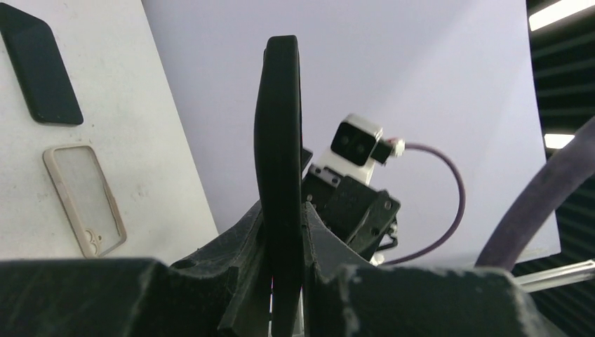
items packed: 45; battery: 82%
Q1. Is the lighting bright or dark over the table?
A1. Bright

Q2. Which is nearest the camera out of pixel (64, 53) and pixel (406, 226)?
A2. Pixel (64, 53).

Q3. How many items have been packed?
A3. 45 items

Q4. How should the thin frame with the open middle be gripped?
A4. Gently, by its rim.

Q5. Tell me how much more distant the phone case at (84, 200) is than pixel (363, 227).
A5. 12.7 cm.

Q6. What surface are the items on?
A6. They are on a pale, light-coloured tabletop.

